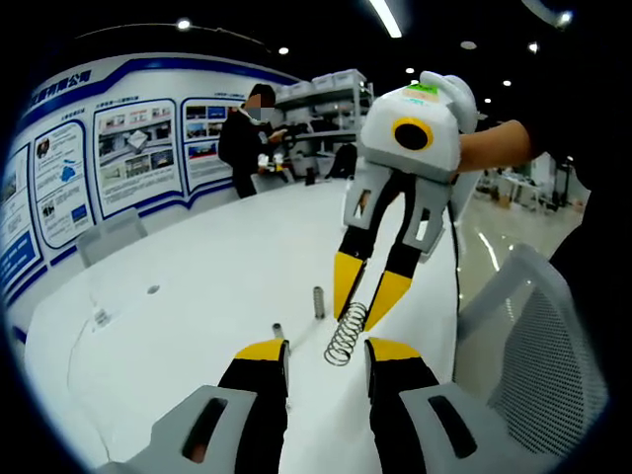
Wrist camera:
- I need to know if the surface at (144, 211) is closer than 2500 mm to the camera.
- yes
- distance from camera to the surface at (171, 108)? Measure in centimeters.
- Roughly 140.3 cm.
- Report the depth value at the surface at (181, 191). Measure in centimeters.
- Estimated at 182.9 cm.
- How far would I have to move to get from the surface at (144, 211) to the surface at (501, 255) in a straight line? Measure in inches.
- About 152.1 in, straight-line.
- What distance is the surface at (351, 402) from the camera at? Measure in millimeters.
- Close to 185 mm.
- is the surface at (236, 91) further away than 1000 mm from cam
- yes
